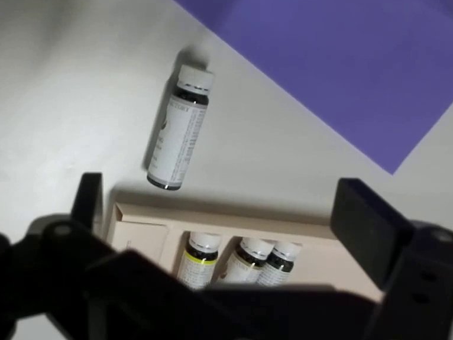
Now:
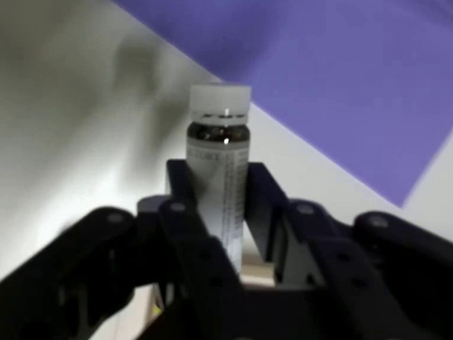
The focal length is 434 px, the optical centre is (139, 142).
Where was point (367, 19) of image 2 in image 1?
[387, 17]
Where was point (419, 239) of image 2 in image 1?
on the gripper
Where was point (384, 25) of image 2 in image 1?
[401, 22]
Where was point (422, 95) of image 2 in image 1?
[423, 83]
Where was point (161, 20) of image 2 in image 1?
[209, 18]
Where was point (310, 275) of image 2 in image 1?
on the gripper
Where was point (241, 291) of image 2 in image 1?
on the gripper
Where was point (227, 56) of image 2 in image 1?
[263, 49]
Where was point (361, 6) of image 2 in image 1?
[384, 5]
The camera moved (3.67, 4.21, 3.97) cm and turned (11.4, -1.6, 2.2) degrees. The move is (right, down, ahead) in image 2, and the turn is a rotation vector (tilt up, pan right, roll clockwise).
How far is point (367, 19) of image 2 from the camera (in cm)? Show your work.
In image 1: (387, 17)
Lens distortion: small
With the camera's turn undone = (387, 17) rotated by (-11.4, 1.6, -2.2) degrees = (390, 96)
Disparity in y = 96 - 19 = 77 px
Pixels from centre = 96 - 142 = -46 px
Depth = (focal length · move down - pixels from centre · move ahead) / disparity = (434 · 4.21 - (-46) · 3.97) / 77 = (1827.14 - (-182.62)) / 77 = 2009.76 / 77 = 26.1 cm
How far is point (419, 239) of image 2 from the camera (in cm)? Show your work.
In image 1: it moves with the camera, so can't triangulate
Depth by eye ≈ 11.2 cm
